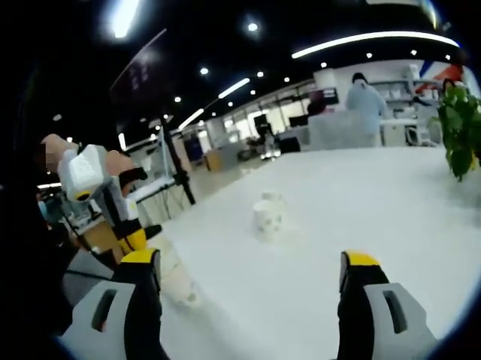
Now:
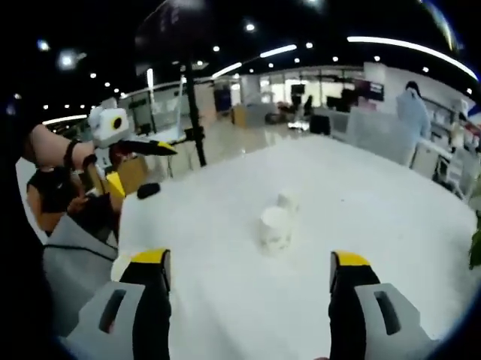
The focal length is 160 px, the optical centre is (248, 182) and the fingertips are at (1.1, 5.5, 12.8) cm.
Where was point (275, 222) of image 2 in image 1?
[265, 208]
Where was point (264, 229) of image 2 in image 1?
[259, 216]
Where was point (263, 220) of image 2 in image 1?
[255, 209]
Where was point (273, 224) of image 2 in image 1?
[264, 209]
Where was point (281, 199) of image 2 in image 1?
[266, 195]
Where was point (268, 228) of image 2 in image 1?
[262, 214]
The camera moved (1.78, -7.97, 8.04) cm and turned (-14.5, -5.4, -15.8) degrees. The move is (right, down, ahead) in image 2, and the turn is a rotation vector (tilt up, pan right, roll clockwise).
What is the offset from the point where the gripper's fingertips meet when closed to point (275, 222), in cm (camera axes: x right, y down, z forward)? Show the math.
Match in image 1: (265, 208)
Lens distortion: small
Corrected for the turn = (265, 208) rotated by (14.5, 5.4, 15.8) degrees = (278, 174)
Shift in y = 174 - 222 = -48 px
Pixels from centre = 174 - 182 = -8 px
Depth = (focal length * move down - pixels from centre * move ahead) / shift = (160 * (-7.97) - (-8) * 8.04) / (-48) = (-1275.2 - (-64.32)) / (-48) = -1210.88 / (-48) = 25.2 cm
Right of the camera ~ 4.4 cm
Down from the camera ~ 6.4 cm
Offset = (right, down, depth) - fingertips = (4.4, 6.4, 25.2) - (1.1, 5.5, 12.8) = (3.3, 0.9, 12.4) cm
Between the fingers? no
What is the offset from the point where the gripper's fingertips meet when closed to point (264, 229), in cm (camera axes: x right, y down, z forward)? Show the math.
Match in image 1: (259, 216)
Lens distortion: small
Corrected for the turn = (259, 216) rotated by (14.5, 5.4, 15.8) degrees = (270, 179)
Shift in y = 179 - 229 = -50 px
Pixels from centre = 179 - 182 = -3 px
Depth = (focal length * move down - pixels from centre * move ahead) / shift = (160 * (-7.97) - (-3) * 8.04) / (-50) = (-1275.2 - (-24.12)) / (-50) = -1251.08 / (-50) = 25.0 cm
Right of the camera = (x - centre x) * depth / focal length = (264 - 248) * 25.0 / 160 = 2.5 cm
Down from the camera = (y - centre y) * depth / focal length = (229 - 182) * 25.0 / 160 = 7.3 cm
Offset = (right, down, depth) - fingertips = (2.5, 7.3, 25.0) - (1.1, 5.5, 12.8) = (1.4, 1.8, 12.2) cm
Between the fingers? no
